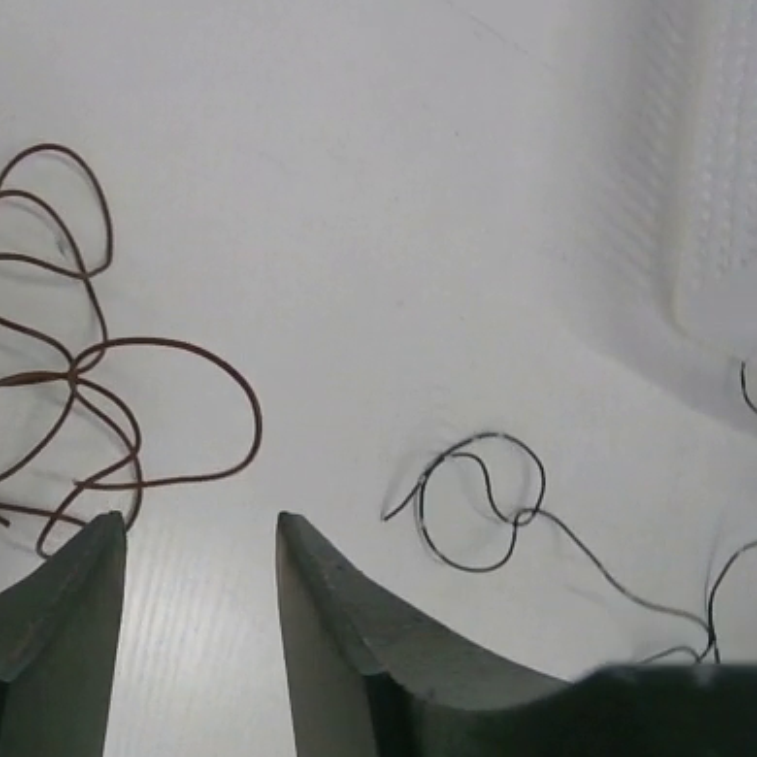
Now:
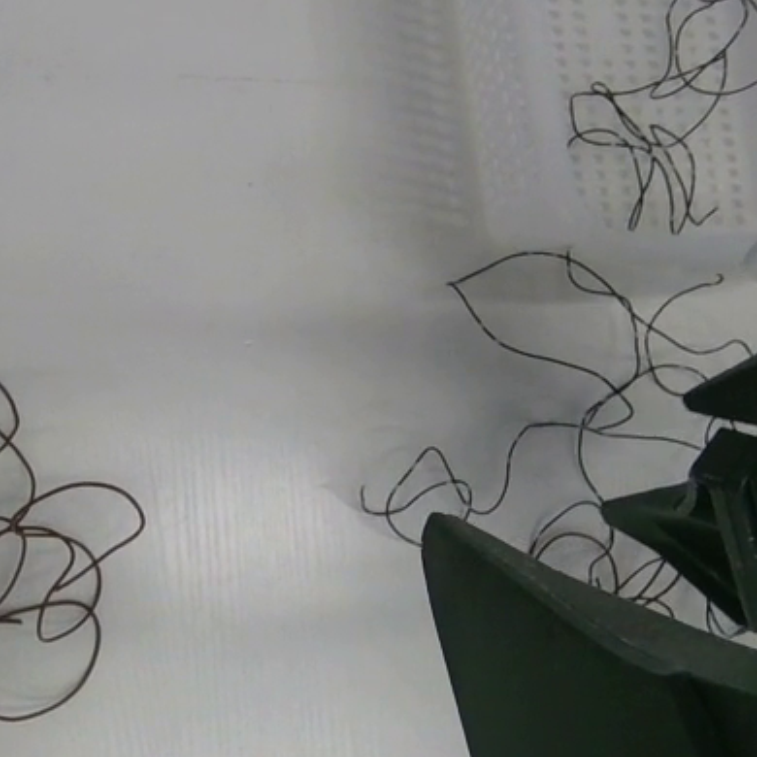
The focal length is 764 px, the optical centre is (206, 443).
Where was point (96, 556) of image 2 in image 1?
[144, 474]
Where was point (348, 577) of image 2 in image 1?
hidden
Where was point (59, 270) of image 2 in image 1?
[227, 112]
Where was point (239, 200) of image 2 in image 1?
[444, 144]
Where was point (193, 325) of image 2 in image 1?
[352, 250]
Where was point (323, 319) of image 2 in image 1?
[488, 315]
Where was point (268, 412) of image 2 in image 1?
[400, 391]
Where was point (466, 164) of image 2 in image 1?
[667, 229]
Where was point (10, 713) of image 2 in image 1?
out of view
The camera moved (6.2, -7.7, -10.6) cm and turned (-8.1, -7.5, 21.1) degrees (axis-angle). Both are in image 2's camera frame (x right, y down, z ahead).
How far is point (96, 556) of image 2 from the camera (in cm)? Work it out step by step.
Same point in image 1: (144, 474)
Lens distortion: small
With the camera's turn undone = (144, 474) rotated by (8.1, 7.5, -21.1) degrees = (238, 370)
Disparity in y = 370 - 556 = -186 px
Pixels from centre = 370 - 443 = -73 px
Depth = (focal length × move down - pixels from centre × move ahead) / disparity = (764 × (-7.7) - (-73) × (-10.6)) / (-186) = (-5882.8 - 773.8) / (-186) = -6656.6 / (-186) = 35.8 cm
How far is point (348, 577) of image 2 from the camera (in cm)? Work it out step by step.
Same point in image 1: hidden, so can't triangulate
Depth by eye ≈ 38.7 cm
